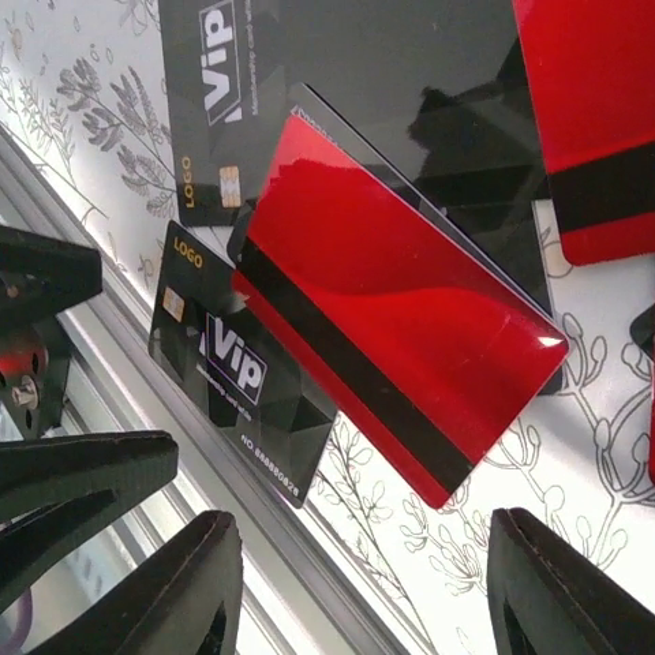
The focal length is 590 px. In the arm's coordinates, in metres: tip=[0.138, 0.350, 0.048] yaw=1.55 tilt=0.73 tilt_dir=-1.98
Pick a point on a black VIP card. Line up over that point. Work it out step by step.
Black VIP card: at (219, 354)
Going straight down, the gripper lands at: (494, 464)
Error right in the image ~ -0.095 m
Error up in the image ~ 0.012 m
Image right, in the arm's axes = (cos(yaw), sin(yaw)) = (cos(1.55), sin(1.55)) = (0.021, 1.000)
Image up, in the arm's axes = (-sin(yaw), cos(yaw)) = (-1.000, 0.021)
Move = error right * image right + error up * image up = -0.095 * (0.021, 1.000) + 0.012 * (-1.000, 0.021) = (-0.014, -0.095) m
Goal = tip + move = (0.138, 0.350) + (-0.014, -0.095) = (0.124, 0.255) m
Distance to move = sqrt((-0.014)**2 + (-0.095)**2) = 0.096 m
Lined up already (within 0.02 m)? 0.096 >= 0.02, so no
